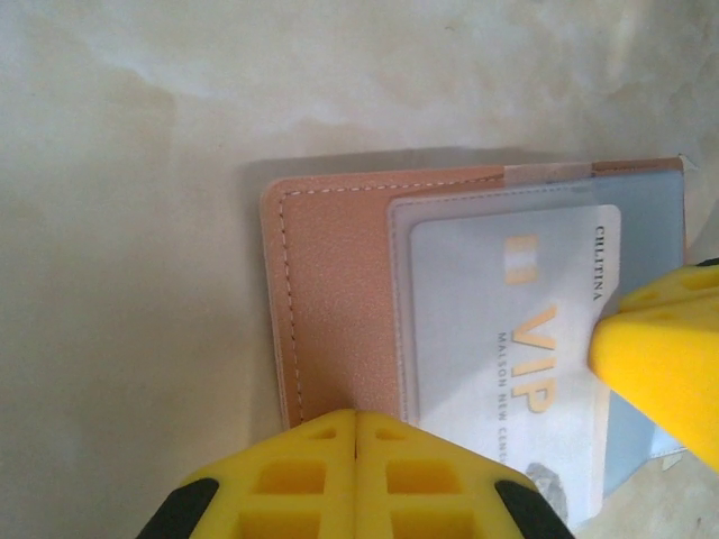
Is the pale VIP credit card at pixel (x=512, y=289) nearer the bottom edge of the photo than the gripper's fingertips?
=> No.
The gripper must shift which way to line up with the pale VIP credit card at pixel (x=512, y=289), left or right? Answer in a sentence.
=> To grasp the pale VIP credit card at pixel (x=512, y=289), the jaws have to slide right.
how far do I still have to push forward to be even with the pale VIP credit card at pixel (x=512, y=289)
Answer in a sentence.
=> The fingertips would come level with the pale VIP credit card at pixel (x=512, y=289) after a forward move of 1.8 cm.
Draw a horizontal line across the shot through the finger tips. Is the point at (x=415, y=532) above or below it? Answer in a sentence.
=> In the shot, the point at (x=415, y=532) is below the finger tips.
